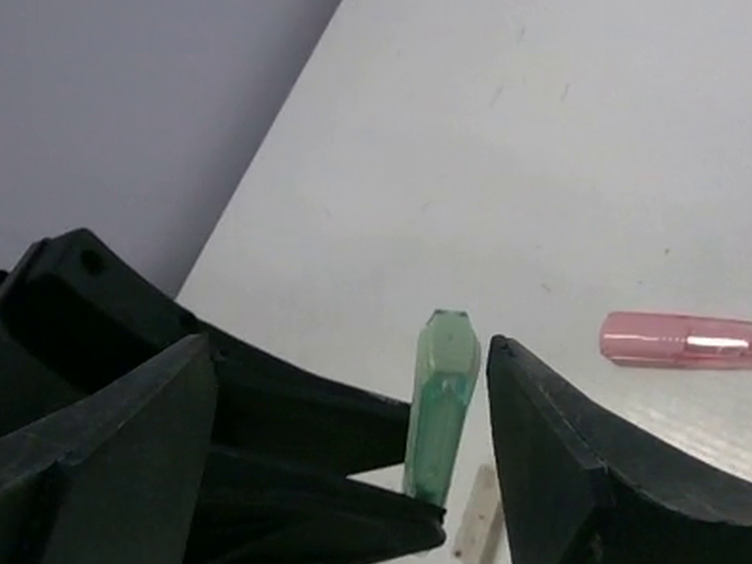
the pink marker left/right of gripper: right
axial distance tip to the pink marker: 13.8 cm
